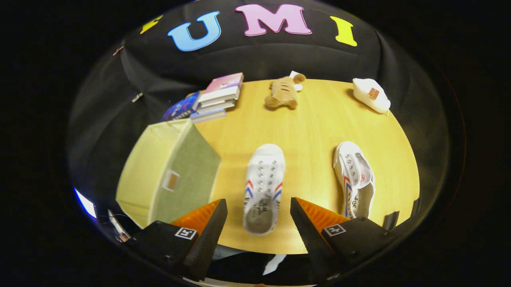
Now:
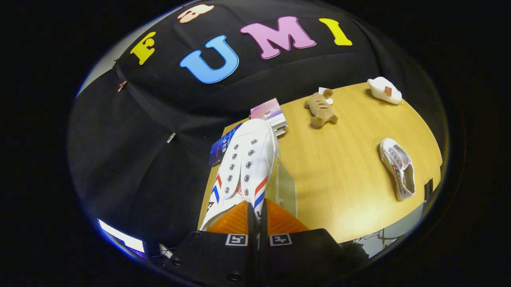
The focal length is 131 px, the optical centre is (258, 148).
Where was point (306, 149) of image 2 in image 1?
[248, 129]
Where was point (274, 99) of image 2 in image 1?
[240, 74]
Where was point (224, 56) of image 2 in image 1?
[209, 28]
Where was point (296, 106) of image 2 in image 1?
[262, 85]
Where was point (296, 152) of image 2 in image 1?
[237, 130]
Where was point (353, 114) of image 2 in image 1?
[319, 105]
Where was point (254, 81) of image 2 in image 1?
[229, 54]
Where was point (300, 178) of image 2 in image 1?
[228, 158]
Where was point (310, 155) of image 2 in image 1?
[249, 136]
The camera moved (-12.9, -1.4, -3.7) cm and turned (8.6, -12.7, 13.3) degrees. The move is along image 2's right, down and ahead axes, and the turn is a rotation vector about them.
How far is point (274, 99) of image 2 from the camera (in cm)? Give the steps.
In image 1: (240, 74)
Lens distortion: too large to triangulate
Estimated depth ≈ 64.9 cm
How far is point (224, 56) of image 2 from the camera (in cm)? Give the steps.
In image 1: (209, 28)
Lens distortion: too large to triangulate
Estimated depth ≈ 51.4 cm
